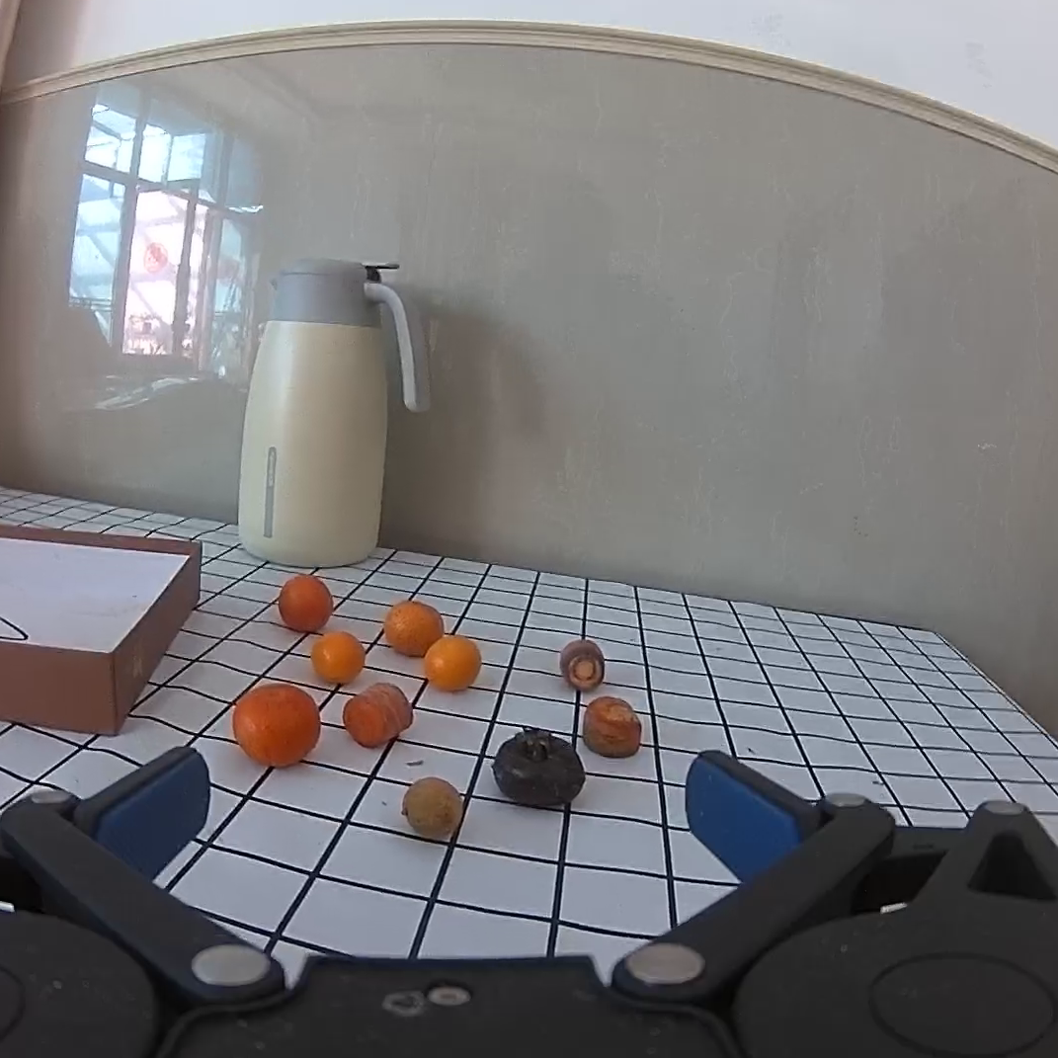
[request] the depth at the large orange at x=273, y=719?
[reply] 33.6 cm
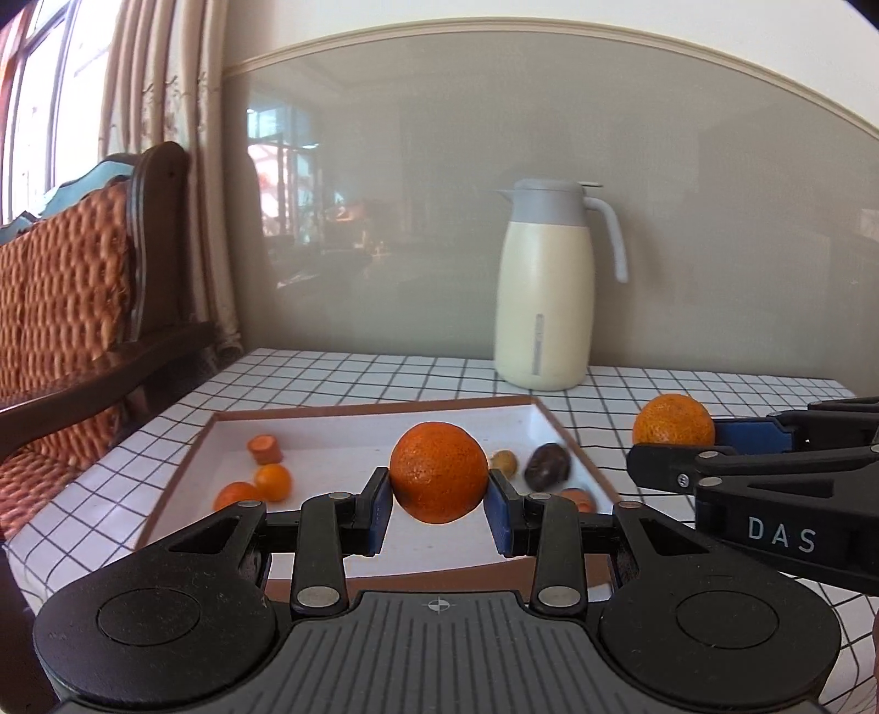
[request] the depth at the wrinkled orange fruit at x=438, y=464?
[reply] 13.7 cm
